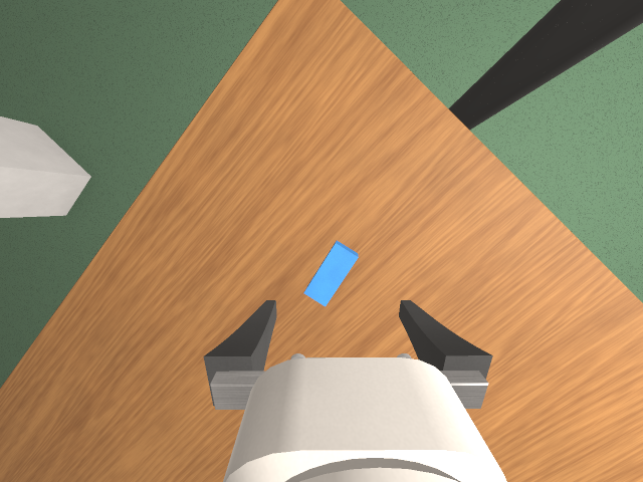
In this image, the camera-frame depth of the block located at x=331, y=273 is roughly 8 inches.
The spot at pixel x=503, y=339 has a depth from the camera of 8 inches.
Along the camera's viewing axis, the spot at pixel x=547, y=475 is 9 inches out.
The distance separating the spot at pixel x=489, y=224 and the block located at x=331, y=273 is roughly 5 inches.
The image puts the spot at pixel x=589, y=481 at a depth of 8 inches.
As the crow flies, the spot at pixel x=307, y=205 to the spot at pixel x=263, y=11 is 40 inches.
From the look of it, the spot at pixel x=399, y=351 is 9 inches from the camera.
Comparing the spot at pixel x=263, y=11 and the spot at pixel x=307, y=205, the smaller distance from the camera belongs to the spot at pixel x=307, y=205.
